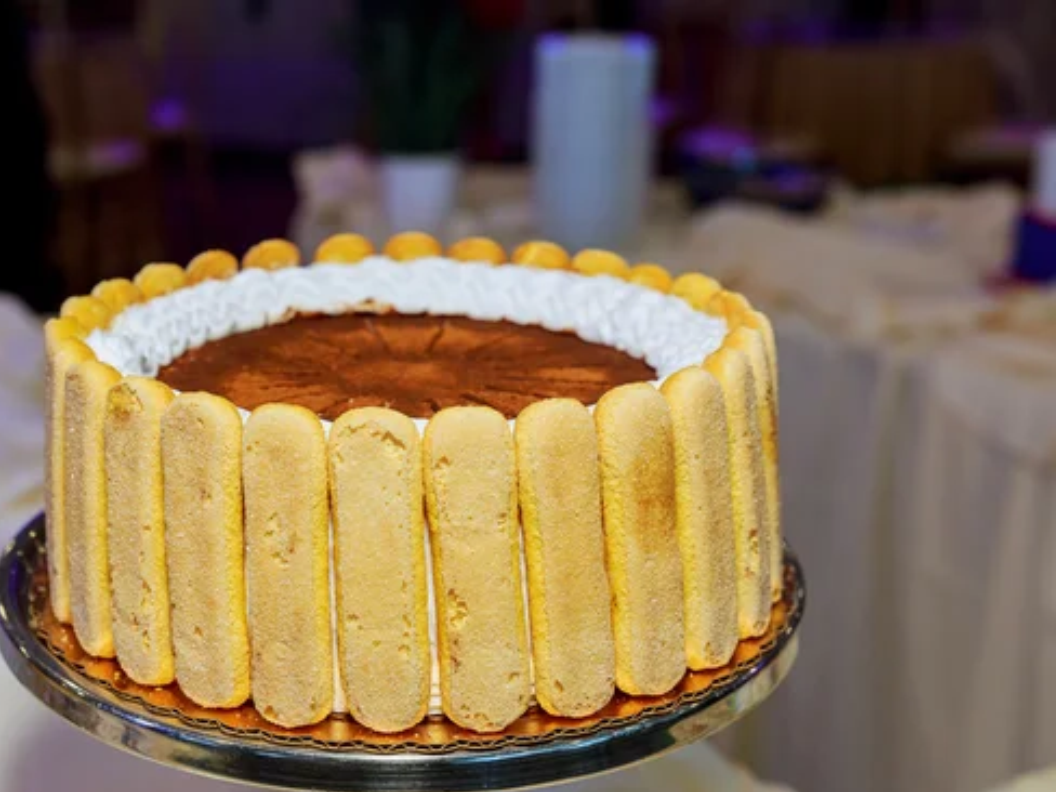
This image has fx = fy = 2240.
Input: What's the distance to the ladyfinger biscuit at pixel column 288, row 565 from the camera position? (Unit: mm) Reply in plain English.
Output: Depth: 744 mm.
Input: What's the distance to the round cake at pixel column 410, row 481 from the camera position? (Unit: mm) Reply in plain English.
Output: Depth: 735 mm.
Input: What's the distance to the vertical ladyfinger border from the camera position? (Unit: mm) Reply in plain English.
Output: Depth: 745 mm.
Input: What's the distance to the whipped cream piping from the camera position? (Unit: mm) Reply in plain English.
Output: Depth: 971 mm.
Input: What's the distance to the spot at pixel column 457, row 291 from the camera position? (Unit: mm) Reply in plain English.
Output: Depth: 970 mm.
